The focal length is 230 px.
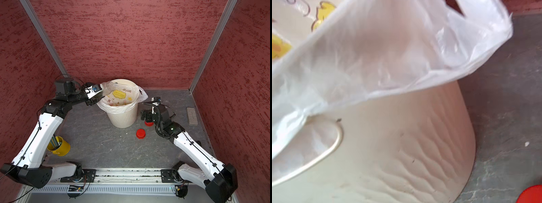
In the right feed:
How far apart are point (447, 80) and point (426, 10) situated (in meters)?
0.045

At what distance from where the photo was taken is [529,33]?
425 millimetres

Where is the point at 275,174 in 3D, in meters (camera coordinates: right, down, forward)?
(-0.073, 0.039, 0.149)

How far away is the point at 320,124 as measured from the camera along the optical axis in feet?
0.443

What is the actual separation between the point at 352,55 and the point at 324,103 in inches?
1.02

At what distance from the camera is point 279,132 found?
0.398ft

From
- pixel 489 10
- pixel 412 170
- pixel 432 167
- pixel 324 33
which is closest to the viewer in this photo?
pixel 324 33

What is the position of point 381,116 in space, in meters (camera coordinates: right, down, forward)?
(-0.015, 0.009, 0.156)

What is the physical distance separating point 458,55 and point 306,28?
22.8 centimetres

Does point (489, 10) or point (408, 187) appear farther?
point (408, 187)

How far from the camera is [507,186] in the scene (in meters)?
0.310

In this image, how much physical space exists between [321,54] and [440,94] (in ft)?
0.381

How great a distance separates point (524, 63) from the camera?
39.7 cm

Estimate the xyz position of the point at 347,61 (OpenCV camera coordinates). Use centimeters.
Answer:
(-2.8, -1.9, 12.2)

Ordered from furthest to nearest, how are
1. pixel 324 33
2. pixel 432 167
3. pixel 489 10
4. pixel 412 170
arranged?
pixel 432 167, pixel 412 170, pixel 489 10, pixel 324 33

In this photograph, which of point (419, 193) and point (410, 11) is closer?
point (410, 11)

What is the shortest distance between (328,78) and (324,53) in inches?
0.43

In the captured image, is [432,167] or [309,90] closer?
[309,90]

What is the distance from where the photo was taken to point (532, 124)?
0.334 meters

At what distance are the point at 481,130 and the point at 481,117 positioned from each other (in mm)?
24

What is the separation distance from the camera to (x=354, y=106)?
0.139 metres

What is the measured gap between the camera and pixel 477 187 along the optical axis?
32.9 centimetres

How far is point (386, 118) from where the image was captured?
0.525ft
